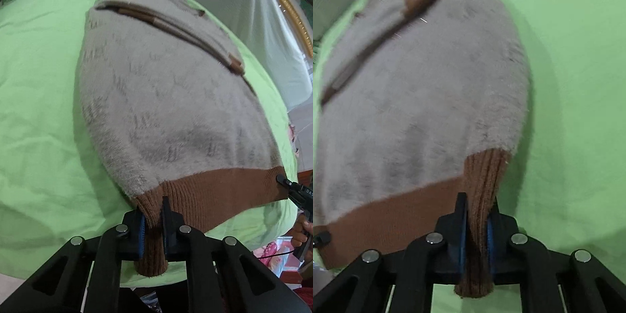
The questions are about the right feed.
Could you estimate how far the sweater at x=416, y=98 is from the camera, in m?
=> About 0.207 metres
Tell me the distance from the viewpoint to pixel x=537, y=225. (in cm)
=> About 13.2 centimetres
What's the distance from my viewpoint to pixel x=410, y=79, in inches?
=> About 8.7 inches
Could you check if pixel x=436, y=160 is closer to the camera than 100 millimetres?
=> No
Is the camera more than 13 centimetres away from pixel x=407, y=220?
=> Yes
